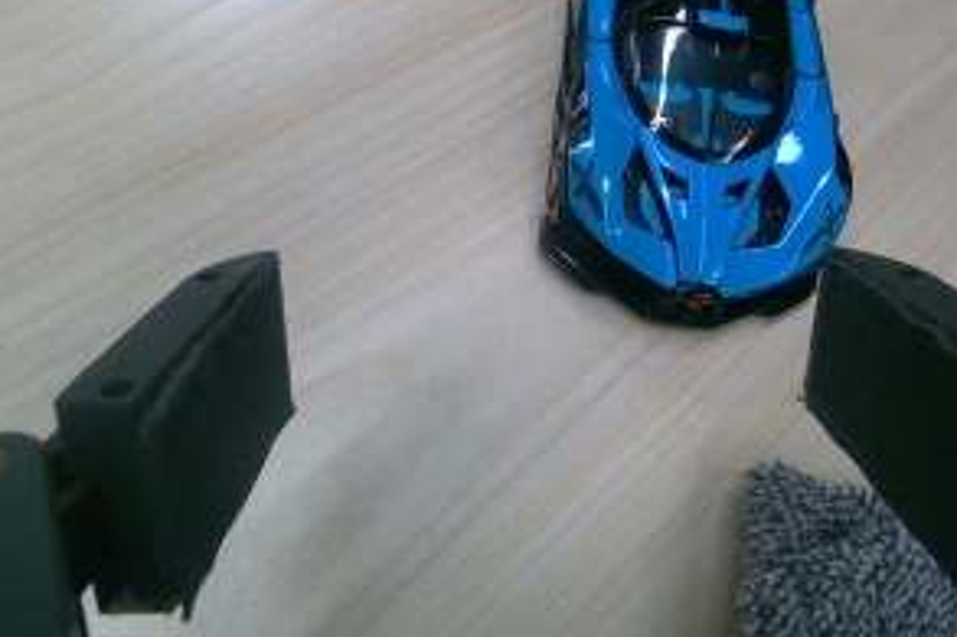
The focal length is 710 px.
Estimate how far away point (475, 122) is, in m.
0.186
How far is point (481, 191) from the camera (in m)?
0.177
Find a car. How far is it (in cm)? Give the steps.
Location: (697, 171)
Endpoints: (560, 89), (827, 89)
Size in pixels = 827 - 560 = 267 px
True size ~ 6.5 cm
Depth = focal length * true size / size in pixels = 710 * 6.5 / 267 = 17.3 cm
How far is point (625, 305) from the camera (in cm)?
16.6
